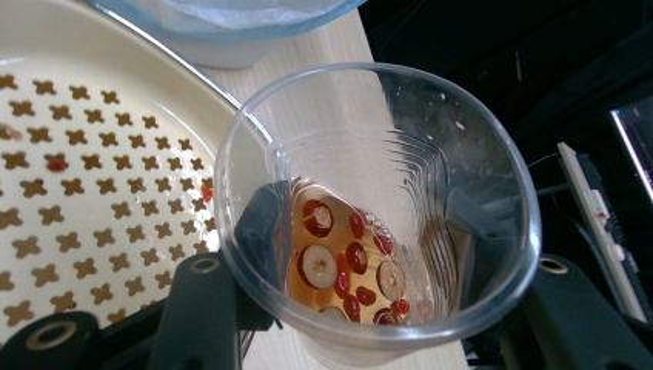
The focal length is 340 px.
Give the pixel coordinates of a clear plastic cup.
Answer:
(378, 154)

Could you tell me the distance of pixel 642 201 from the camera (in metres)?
1.615

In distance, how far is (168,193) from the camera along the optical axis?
0.152 metres

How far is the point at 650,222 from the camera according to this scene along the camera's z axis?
1587 mm

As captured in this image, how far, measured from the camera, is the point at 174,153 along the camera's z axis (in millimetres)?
160

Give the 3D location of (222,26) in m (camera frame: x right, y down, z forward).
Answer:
(-0.073, -0.112, 0.236)

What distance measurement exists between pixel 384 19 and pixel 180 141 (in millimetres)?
1720

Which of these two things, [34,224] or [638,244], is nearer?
[34,224]

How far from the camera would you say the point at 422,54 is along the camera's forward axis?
1624 mm

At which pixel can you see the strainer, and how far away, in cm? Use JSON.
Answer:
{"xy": [116, 62], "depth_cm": 14.4}

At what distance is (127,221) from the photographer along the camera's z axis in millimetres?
136

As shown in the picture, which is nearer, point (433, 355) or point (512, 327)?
point (512, 327)

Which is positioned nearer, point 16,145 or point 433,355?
point 16,145

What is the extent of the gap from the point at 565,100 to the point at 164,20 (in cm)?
203.4

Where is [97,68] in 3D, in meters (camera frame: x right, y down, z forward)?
(-0.098, -0.050, 0.143)

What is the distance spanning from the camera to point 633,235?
5.373ft

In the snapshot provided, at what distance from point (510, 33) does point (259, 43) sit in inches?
57.62

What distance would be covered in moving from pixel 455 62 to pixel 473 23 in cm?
17.5

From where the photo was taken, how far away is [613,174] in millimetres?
1684
